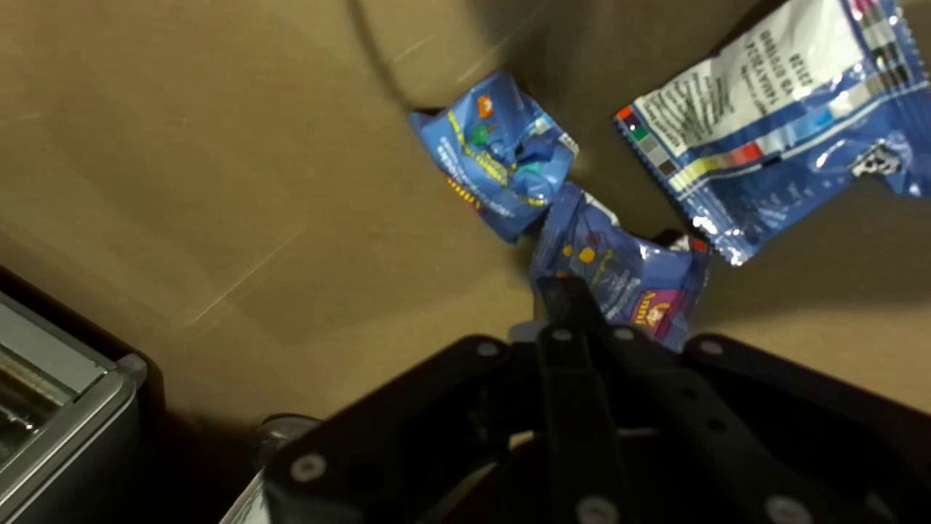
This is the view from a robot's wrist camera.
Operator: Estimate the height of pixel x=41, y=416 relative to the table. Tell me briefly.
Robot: Measured up from the table, pixel x=41, y=416 is at 3.2 inches.
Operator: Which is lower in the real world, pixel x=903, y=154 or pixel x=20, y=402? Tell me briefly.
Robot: Of pixel x=903, y=154 and pixel x=20, y=402, pixel x=903, y=154 is lower.
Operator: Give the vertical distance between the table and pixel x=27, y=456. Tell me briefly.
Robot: Measured up from the table, pixel x=27, y=456 is at 4.5 inches.
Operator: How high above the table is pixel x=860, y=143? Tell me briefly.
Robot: Measured up from the table, pixel x=860, y=143 is at 0.7 inches.
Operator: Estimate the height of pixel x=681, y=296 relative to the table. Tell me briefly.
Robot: Measured up from the table, pixel x=681, y=296 is at 0.7 inches.
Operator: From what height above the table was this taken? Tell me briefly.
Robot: The camera is 7.3 inches above the table.
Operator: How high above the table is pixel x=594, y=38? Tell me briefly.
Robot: Measured up from the table, pixel x=594, y=38 is at 0.0 inches.
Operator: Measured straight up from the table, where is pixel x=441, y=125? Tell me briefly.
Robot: Measured up from the table, pixel x=441, y=125 is at 0.7 inches.
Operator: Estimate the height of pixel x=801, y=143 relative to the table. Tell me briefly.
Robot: Measured up from the table, pixel x=801, y=143 is at 0.8 inches.
